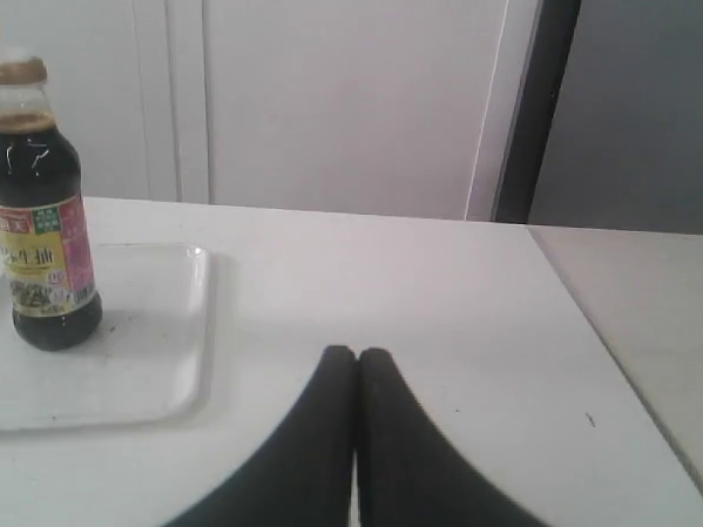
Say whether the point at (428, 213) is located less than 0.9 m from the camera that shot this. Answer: No.
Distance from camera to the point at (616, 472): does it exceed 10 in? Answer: Yes.
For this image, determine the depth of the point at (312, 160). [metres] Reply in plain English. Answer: From the viewpoint of this photo, the point at (312, 160) is 1.181 m away.
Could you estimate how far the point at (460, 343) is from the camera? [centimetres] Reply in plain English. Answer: The z-distance from the camera to the point at (460, 343) is 54.8 cm.
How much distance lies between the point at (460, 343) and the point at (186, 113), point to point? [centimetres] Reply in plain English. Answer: The actual distance between the point at (460, 343) and the point at (186, 113) is close to 80.2 cm.
